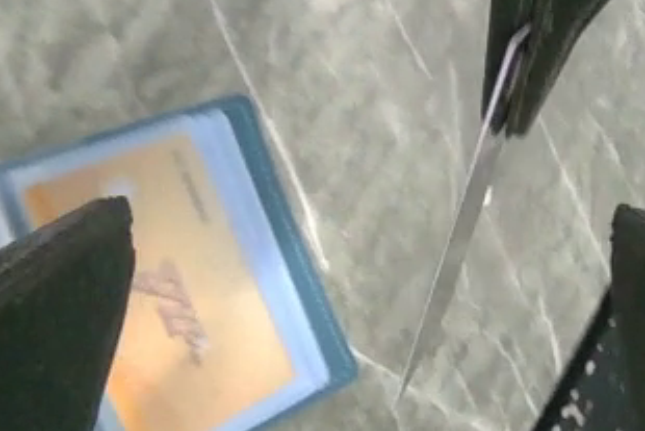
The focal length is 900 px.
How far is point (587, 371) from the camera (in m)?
0.37
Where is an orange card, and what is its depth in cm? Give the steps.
Pixel: (202, 361)
Endpoints: (104, 161), (222, 423)
Size in pixels = √((222 - 104)² + (423 - 161)²) = 287 px
Physical size ≈ 8.5 cm
Distance = focal length · physical size / size in pixels = 900 · 8.5 / 287 = 26.7 cm
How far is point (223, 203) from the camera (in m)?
0.28
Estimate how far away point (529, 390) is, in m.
0.35
